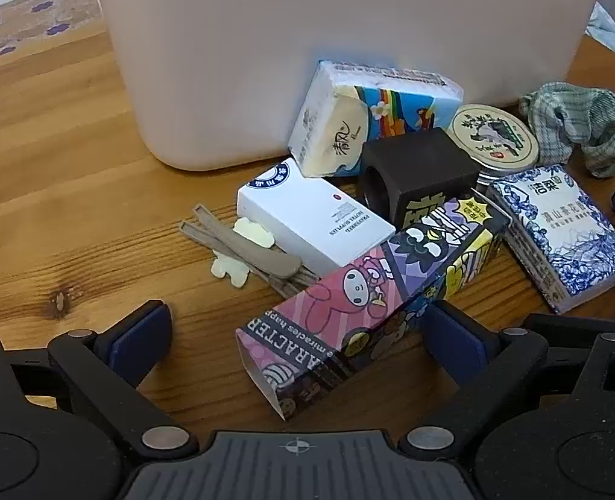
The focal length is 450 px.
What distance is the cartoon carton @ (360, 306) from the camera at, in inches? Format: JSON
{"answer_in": 6}
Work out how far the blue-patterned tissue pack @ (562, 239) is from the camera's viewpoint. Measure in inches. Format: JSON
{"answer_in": 6}
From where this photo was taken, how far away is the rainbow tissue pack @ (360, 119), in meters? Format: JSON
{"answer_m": 0.17}
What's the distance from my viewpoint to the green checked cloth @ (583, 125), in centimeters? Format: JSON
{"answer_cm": 19}
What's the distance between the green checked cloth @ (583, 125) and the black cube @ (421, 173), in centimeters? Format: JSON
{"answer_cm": 10}
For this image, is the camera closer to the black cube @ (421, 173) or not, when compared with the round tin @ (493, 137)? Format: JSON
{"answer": true}
